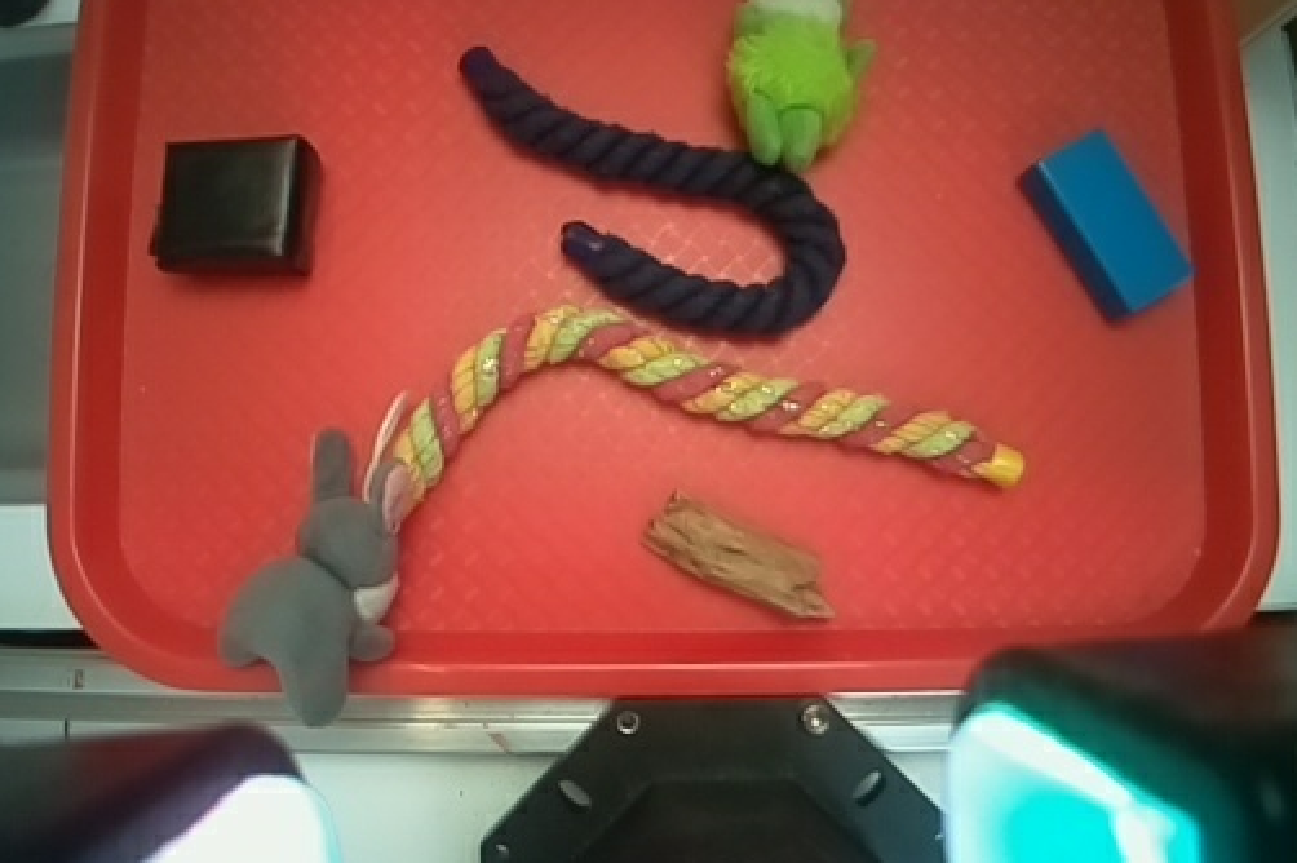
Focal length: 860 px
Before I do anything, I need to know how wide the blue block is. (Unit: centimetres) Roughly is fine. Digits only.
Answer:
3
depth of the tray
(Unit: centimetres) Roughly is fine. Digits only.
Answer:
29
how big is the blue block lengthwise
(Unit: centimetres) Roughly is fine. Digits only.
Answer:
6
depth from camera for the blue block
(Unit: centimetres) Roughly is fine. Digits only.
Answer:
28
